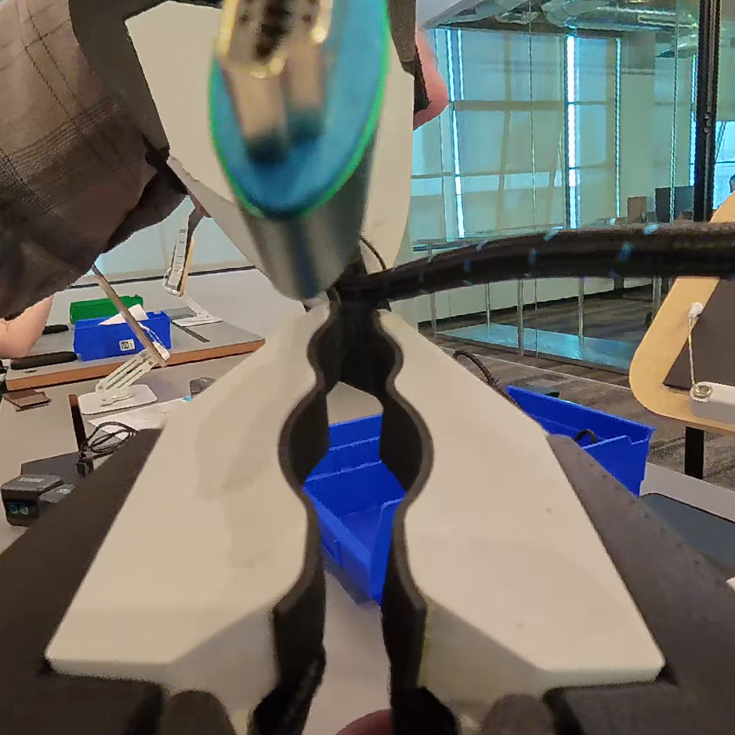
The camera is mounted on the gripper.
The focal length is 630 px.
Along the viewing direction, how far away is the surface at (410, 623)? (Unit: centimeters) 7 centimeters
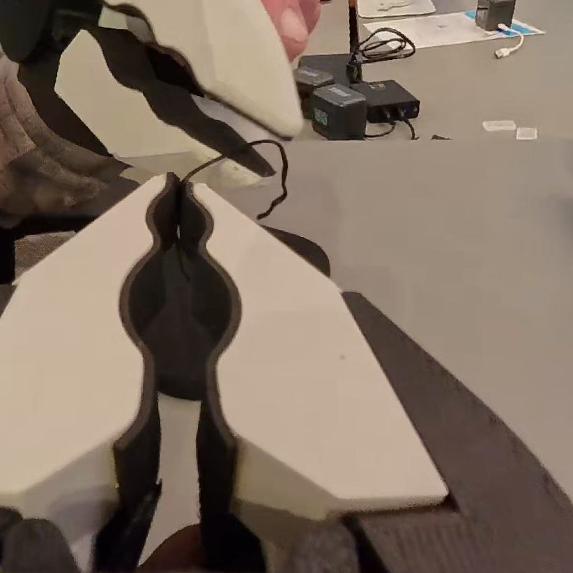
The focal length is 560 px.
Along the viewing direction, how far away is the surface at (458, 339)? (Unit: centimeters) 40 centimeters
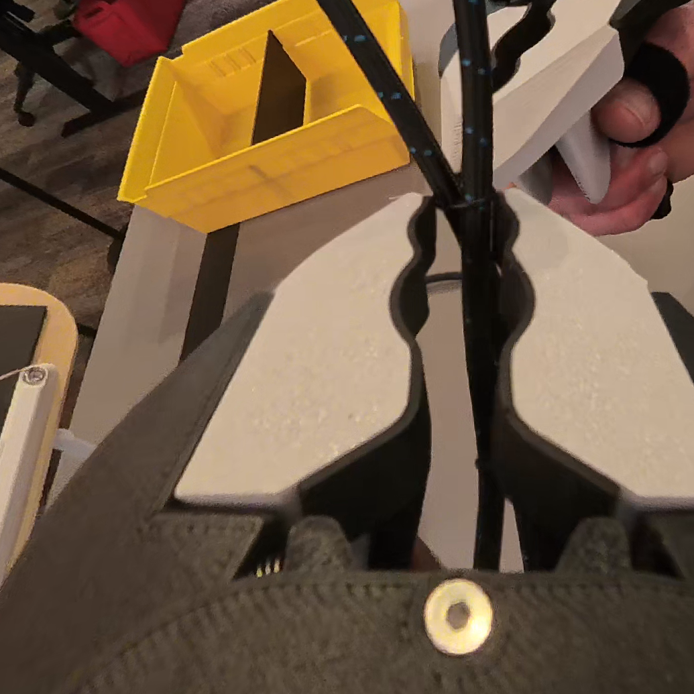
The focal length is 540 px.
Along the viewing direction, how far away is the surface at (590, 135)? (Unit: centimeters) 15 centimeters
